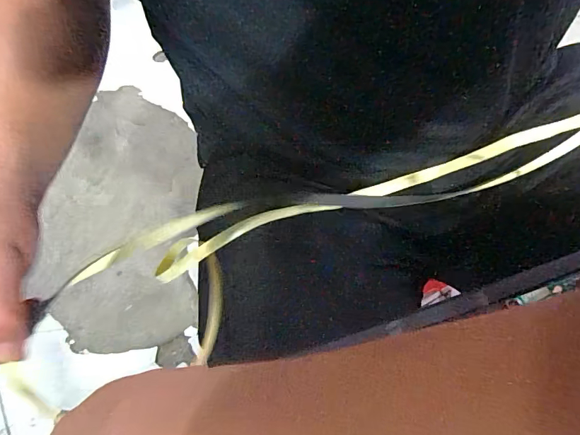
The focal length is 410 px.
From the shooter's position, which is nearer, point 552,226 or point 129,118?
point 552,226

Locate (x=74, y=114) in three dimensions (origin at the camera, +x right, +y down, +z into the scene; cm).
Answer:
(-17.6, -8.1, 34.7)

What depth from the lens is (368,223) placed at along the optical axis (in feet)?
1.132

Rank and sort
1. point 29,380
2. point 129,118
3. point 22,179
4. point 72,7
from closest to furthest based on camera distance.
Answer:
point 22,179
point 72,7
point 29,380
point 129,118

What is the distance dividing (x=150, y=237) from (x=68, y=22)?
1.861ft

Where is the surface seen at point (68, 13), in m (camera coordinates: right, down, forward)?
(-0.186, -0.168, 0.366)

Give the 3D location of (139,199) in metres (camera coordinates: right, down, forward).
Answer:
(-0.333, -0.035, 0.922)

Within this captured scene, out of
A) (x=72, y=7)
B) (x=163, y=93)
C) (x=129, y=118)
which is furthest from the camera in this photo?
(x=163, y=93)

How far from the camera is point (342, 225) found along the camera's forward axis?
34.4 cm

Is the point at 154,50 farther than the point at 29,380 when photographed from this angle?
Yes

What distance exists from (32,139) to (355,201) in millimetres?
245

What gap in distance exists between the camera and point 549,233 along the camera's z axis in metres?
0.310

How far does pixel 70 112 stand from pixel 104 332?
53.9 centimetres

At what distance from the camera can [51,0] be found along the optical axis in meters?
0.356

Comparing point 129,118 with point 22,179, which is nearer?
point 22,179

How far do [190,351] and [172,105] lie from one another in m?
0.662

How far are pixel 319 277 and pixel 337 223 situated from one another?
48mm

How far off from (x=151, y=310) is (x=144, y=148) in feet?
1.291

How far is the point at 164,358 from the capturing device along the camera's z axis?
0.749 m

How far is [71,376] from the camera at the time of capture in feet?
2.463

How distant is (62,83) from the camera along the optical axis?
0.344m

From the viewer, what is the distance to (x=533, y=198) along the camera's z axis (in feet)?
1.068

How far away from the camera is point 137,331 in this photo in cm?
76.7
